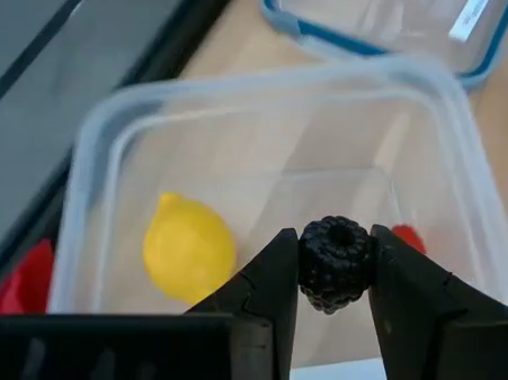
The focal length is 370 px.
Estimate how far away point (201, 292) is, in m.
0.162
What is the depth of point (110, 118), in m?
0.161
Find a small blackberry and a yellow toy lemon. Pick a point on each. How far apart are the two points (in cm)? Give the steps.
Small blackberry: at (336, 241), depth ≈ 10.0 cm
Yellow toy lemon: at (188, 250), depth ≈ 16.3 cm
Gap in the image plane ≈ 6.2 cm
Depth gap = 16.3 - 10.0 = 6.3 cm
Straight-line distance = √(gap in the image plane² + depth gap²) = √(6.2² + 6.3²) = 8.8 cm
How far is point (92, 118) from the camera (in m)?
0.160
